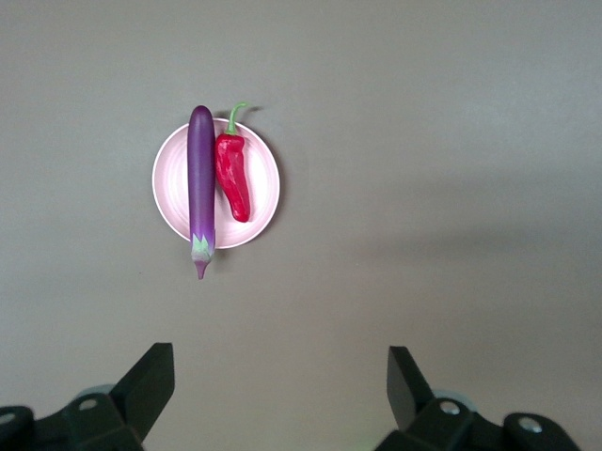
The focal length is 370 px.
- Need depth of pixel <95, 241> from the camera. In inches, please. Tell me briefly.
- Somewhere near 24.2 in.
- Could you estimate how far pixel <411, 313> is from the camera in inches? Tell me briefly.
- Around 23.6 in.
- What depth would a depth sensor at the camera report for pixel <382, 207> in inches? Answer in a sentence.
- I'd say 22.4 in.
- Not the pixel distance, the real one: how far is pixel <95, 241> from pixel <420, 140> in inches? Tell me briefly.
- Best guess: 21.9 in.
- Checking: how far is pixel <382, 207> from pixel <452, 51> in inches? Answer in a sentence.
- My estimate is 9.6 in.
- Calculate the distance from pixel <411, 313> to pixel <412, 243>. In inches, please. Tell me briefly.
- About 4.6 in apart.
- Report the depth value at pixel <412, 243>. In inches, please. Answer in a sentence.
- Its depth is about 22.7 in.
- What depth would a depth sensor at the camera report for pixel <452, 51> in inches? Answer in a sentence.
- Pixel <452, 51> sits about 20.5 in away.
